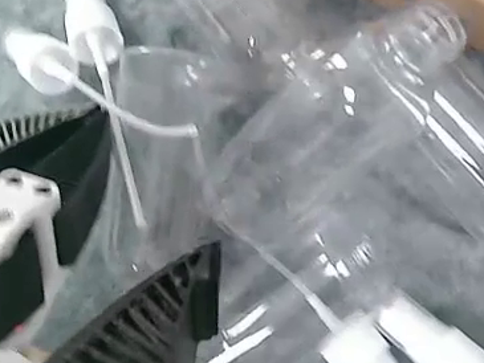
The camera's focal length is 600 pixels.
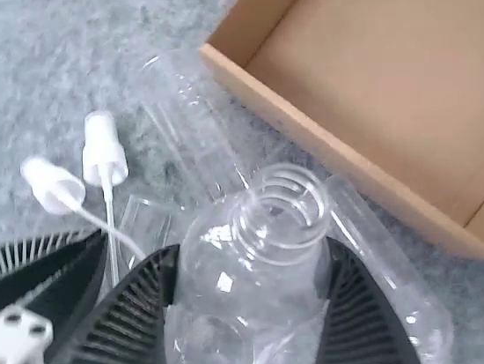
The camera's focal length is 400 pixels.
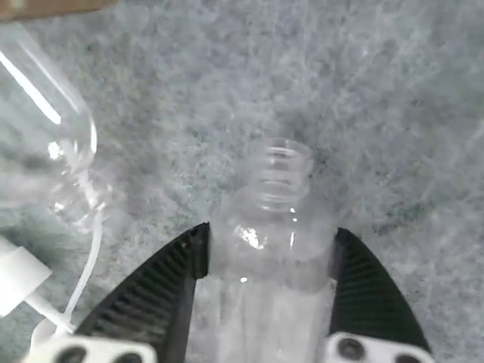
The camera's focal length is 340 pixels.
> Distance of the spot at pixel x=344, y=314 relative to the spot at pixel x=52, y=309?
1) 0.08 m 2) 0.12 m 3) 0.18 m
2
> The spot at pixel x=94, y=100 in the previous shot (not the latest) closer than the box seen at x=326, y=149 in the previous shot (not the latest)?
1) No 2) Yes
1
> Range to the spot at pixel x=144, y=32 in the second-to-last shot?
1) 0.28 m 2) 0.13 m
1
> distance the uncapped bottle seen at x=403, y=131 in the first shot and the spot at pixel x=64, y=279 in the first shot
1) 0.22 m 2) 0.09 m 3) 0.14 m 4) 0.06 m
3
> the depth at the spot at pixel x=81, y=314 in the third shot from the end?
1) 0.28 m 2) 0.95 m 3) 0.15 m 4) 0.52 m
1
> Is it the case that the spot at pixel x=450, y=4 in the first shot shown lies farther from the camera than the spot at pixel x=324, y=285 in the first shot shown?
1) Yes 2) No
2
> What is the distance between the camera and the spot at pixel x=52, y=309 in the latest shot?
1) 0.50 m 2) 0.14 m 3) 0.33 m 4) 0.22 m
2
